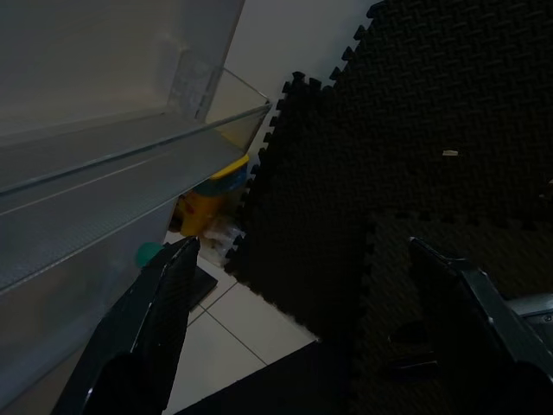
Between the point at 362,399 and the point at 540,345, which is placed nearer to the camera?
the point at 540,345

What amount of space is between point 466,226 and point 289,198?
45.5 cm

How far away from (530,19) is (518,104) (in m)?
0.166

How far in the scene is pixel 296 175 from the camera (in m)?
0.975

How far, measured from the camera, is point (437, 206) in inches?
34.54

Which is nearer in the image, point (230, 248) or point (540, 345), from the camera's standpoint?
point (540, 345)

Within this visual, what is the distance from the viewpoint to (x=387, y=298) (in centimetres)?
86.1

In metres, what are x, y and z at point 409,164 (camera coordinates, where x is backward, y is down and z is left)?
(-0.880, -0.091, -0.310)

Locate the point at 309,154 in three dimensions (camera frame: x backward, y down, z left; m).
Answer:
(-0.955, -0.128, -0.066)

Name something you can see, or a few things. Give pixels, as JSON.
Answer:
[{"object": "green cap", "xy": [148, 253]}]

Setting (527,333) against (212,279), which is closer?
(527,333)

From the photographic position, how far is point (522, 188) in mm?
826

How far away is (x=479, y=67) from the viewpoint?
792 millimetres

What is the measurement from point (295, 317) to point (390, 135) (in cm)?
58.6

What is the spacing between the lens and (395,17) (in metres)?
0.817

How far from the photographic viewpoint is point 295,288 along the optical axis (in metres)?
1.022

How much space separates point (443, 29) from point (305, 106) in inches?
14.54

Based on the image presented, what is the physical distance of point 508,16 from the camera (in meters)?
0.749
